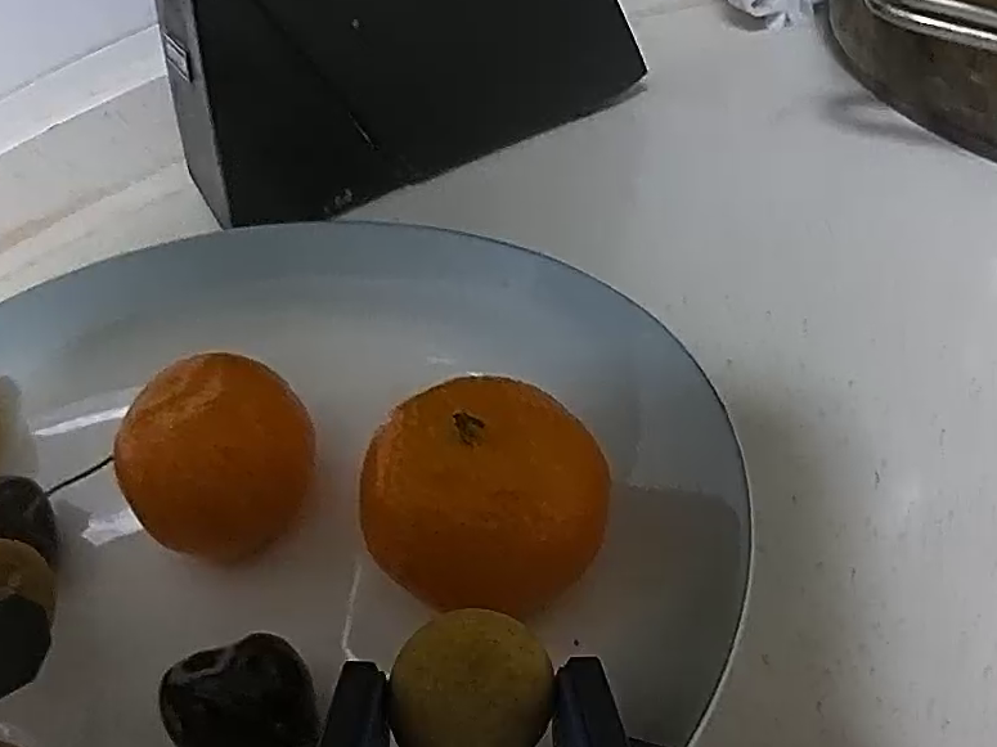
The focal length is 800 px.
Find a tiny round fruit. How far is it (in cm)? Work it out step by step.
Pixel: (474, 678)
Opposite edges: (390, 695), (551, 695)
Size in pixels = 551 - 390 = 161 px
Actual size ~ 2.4 cm
Depth = focal length * actual size / size in pixels = 800 * 2.4 / 161 = 11.9 cm
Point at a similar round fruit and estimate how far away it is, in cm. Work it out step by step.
Pixel: (481, 491)
Opposite edges: (360, 482), (608, 506)
Size in pixels = sqrt((608 - 360)**2 + (506 - 482)**2) = 249 px
Actual size ~ 4.6 cm
Depth = focal length * actual size / size in pixels = 800 * 4.6 / 249 = 14.8 cm
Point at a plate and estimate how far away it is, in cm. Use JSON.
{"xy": [367, 311], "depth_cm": 21.4}
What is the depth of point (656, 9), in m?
0.347
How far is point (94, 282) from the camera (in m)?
0.232
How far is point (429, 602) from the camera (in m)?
0.150
